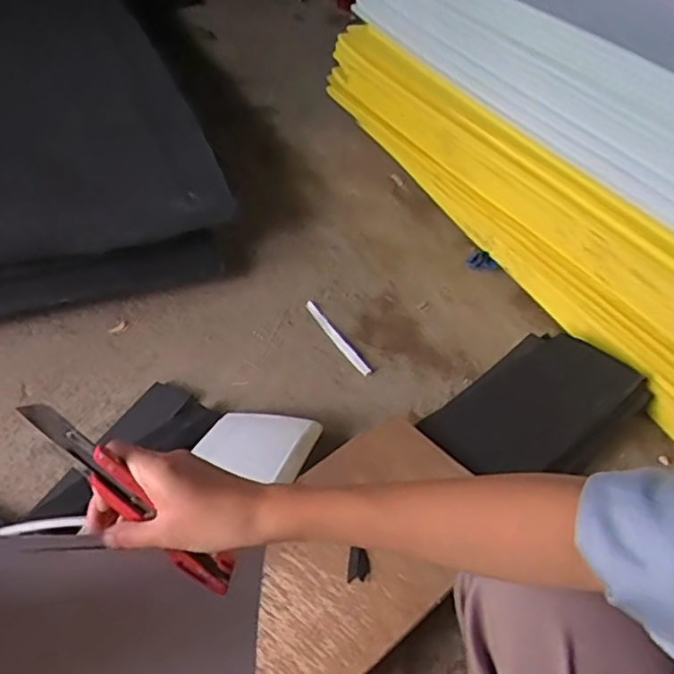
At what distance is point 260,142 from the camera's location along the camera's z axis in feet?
4.928

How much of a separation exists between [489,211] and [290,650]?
88.7 centimetres

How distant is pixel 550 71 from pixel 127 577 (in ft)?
3.425

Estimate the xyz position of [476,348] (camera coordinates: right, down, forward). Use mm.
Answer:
(241, 19, 1080)

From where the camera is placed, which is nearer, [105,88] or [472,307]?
[472,307]

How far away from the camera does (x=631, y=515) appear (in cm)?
32.2

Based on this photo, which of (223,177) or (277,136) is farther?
(277,136)

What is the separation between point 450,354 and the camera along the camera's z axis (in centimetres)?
106.2

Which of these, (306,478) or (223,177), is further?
(223,177)

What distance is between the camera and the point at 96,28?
171.7cm

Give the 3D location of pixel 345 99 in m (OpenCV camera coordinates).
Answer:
(0.022, -0.606, 1.590)

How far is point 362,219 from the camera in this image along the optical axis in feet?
4.465

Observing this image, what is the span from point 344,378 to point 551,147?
0.550m

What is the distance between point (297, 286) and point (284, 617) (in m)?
0.644

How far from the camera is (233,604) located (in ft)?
1.497

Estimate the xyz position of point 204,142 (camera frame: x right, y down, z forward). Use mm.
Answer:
(-270, -395, 1265)

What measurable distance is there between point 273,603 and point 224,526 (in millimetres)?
360

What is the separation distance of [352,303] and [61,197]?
56.3 cm

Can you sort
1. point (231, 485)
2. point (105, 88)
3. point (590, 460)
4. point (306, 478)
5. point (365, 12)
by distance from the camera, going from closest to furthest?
point (231, 485)
point (306, 478)
point (590, 460)
point (105, 88)
point (365, 12)

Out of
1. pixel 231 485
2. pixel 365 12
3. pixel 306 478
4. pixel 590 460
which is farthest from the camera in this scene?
pixel 365 12

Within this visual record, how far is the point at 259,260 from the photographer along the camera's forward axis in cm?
123.0

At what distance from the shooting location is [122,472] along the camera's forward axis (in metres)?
0.390

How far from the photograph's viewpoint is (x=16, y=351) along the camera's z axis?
1038mm
